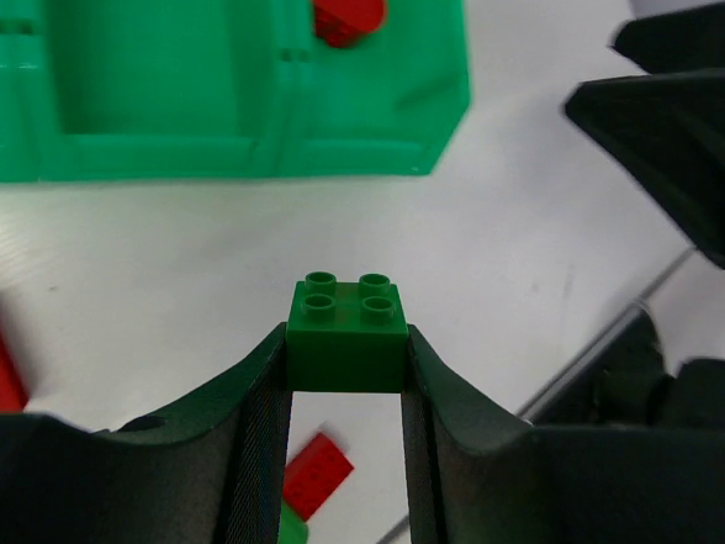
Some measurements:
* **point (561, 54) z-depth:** 459 mm
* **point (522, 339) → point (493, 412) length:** 384 mm
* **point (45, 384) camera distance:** 269 mm
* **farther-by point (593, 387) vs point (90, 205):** 197 mm
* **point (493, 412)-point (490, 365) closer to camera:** Point (493, 412)
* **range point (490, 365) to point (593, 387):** 130 mm
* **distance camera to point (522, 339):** 443 mm
